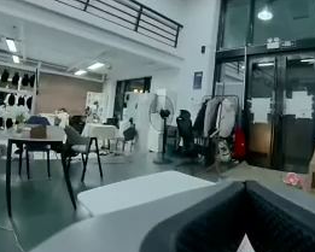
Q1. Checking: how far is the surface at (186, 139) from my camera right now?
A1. Close to 392.2 centimetres.

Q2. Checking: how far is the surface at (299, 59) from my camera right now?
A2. Close to 314.2 centimetres.

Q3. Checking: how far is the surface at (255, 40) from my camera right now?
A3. Close to 420.4 centimetres.

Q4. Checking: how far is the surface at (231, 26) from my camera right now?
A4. Close to 492.2 centimetres.

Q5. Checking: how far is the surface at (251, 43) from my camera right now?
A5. Close to 430.2 centimetres.

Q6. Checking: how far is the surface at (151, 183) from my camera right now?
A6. Close to 114.9 centimetres.

